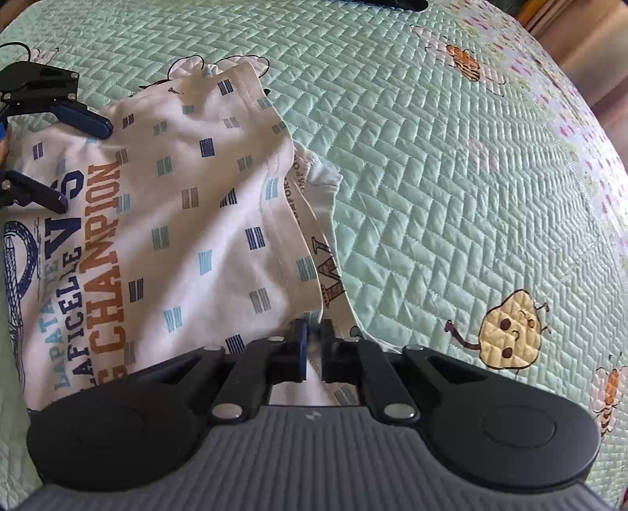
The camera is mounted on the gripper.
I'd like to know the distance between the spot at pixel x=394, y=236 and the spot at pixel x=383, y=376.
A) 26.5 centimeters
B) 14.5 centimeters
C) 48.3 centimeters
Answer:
B) 14.5 centimeters
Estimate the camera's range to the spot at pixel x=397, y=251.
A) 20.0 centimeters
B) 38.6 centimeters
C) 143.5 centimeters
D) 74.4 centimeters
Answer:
A) 20.0 centimeters
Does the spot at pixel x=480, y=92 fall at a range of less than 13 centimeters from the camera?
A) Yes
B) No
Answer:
B) No
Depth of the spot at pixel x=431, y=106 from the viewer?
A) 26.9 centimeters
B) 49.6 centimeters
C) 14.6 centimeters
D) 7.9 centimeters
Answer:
A) 26.9 centimeters
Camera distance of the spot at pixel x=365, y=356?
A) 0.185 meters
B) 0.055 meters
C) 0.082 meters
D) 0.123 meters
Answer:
C) 0.082 meters
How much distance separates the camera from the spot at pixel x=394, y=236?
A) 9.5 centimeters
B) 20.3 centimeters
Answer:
B) 20.3 centimeters
